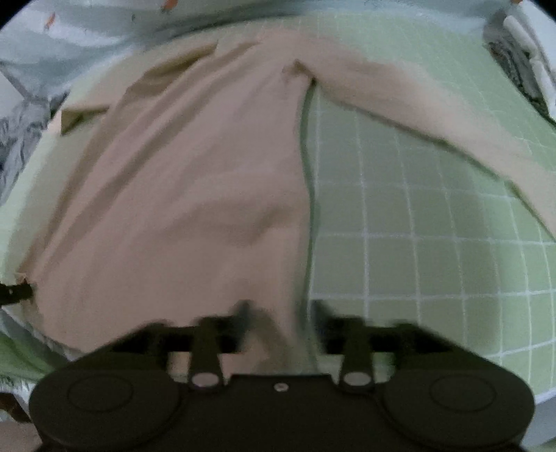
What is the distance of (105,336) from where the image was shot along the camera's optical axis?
0.174m

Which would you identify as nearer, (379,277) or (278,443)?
(278,443)

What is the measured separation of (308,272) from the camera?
177 millimetres

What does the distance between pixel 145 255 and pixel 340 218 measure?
16.7cm

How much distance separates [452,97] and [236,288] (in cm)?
33.4

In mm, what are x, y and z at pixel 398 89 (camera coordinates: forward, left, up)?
(249, -138, 181)

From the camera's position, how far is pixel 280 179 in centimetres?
21.4

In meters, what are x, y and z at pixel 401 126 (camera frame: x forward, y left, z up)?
(0.223, -0.120, 0.115)

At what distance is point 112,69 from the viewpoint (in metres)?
0.469

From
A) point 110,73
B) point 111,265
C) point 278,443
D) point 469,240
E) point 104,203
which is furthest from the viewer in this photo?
point 110,73

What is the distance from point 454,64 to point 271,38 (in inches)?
12.58

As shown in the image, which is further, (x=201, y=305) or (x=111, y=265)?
(x=111, y=265)

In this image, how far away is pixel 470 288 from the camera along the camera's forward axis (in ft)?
0.499

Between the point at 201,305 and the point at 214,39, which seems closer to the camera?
the point at 201,305

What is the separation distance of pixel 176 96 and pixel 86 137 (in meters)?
0.193

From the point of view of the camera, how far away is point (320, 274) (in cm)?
17.5

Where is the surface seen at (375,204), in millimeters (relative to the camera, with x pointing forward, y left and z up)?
(192, -72, 28)

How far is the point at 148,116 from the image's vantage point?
0.292 meters

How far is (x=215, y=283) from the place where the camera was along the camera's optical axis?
0.600ft

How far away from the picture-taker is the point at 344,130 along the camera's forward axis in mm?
229

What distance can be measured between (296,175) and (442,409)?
19.9 centimetres

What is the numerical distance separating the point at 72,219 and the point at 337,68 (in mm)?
395

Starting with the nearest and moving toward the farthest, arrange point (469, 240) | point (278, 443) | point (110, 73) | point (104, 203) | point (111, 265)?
1. point (278, 443)
2. point (469, 240)
3. point (111, 265)
4. point (104, 203)
5. point (110, 73)
